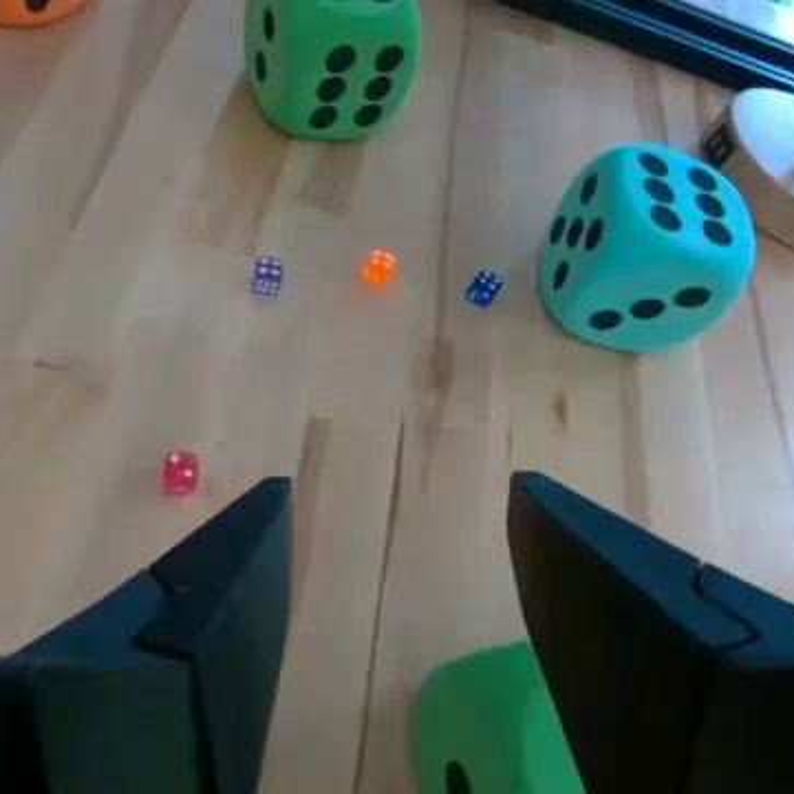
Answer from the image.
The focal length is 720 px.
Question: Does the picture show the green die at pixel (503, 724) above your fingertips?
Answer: no

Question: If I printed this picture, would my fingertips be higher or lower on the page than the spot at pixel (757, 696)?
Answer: higher

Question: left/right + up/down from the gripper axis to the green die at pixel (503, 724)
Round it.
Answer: 4 centimetres to the right; 11 centimetres down

